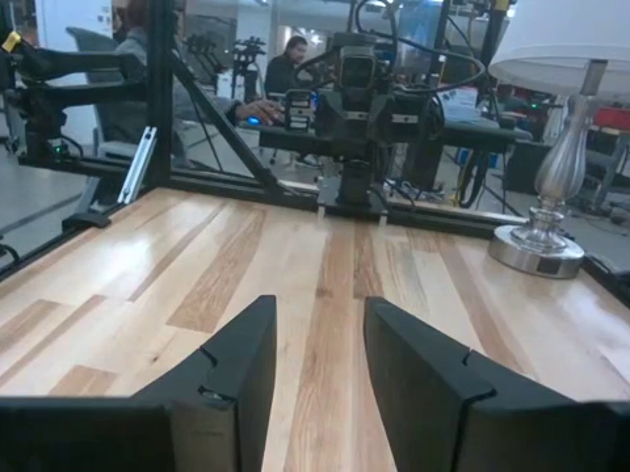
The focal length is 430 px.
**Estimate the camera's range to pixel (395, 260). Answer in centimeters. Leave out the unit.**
61.4

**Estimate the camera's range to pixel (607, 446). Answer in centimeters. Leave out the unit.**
3.9

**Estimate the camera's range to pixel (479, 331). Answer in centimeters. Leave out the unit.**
47.0

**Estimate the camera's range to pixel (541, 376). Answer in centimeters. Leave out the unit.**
41.1

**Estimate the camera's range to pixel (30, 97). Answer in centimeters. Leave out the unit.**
72.0

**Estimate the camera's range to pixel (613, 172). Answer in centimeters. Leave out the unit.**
412.9

